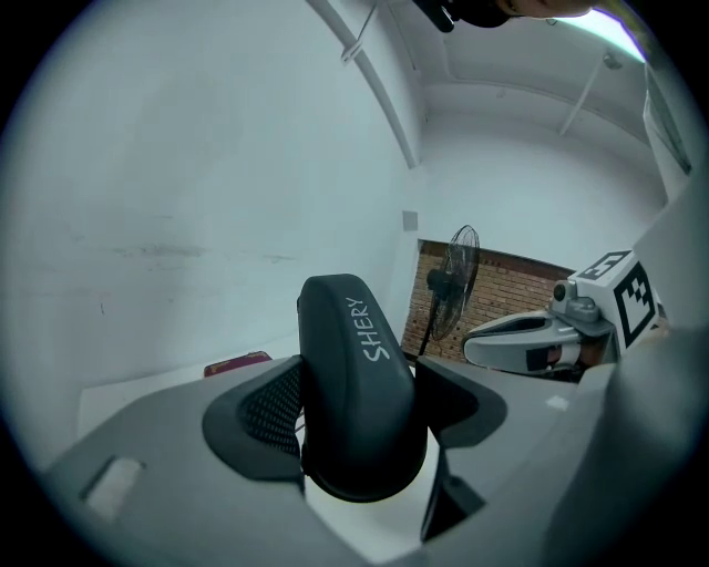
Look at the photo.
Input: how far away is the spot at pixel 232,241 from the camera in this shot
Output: Roughly 0.352 m from the viewpoint.
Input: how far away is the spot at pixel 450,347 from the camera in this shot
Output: Roughly 1.654 m from the viewpoint.
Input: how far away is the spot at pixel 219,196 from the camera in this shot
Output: Roughly 0.295 m from the viewpoint.
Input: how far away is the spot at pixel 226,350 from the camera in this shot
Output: Roughly 0.376 m from the viewpoint.
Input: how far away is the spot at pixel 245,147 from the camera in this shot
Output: Roughly 0.303 m from the viewpoint.
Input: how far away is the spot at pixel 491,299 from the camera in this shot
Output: Roughly 1.447 m from the viewpoint.
